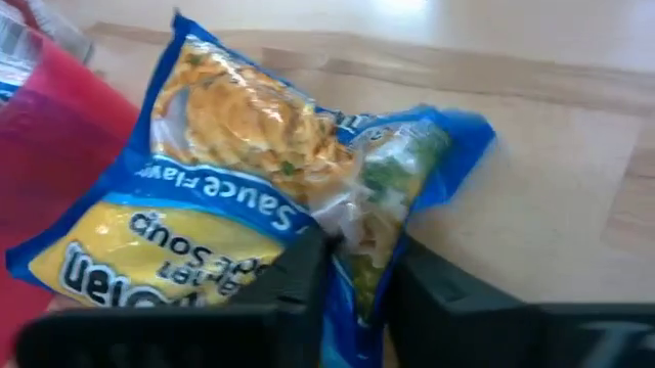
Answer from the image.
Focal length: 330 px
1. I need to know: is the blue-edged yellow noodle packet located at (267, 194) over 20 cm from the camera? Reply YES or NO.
NO
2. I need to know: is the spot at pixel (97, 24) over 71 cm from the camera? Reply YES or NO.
NO
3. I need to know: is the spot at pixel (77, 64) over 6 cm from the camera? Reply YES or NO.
YES
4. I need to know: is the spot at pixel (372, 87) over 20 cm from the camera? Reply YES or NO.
NO
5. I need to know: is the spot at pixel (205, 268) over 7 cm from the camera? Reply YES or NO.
YES
